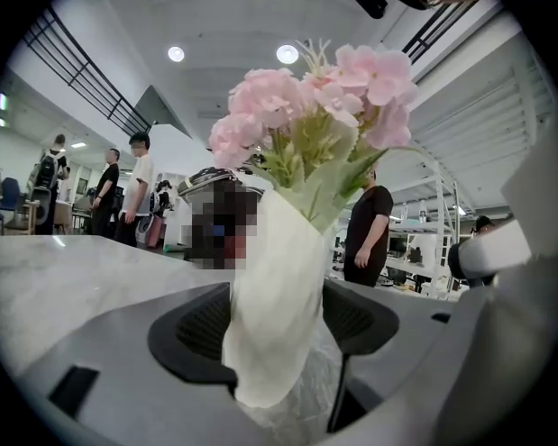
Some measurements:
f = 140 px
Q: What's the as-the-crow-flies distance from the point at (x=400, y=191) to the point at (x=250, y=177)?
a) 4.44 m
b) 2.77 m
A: a
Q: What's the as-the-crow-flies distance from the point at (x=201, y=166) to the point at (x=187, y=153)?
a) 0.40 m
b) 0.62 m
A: b
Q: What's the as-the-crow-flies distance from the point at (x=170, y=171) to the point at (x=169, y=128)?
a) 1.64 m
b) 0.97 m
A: a
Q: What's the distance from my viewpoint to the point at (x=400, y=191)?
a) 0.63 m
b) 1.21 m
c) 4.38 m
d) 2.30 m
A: b
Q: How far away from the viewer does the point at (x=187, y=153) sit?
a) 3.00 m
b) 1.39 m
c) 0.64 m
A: a
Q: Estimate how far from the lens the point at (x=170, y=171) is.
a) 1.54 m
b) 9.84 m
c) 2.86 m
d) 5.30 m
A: c
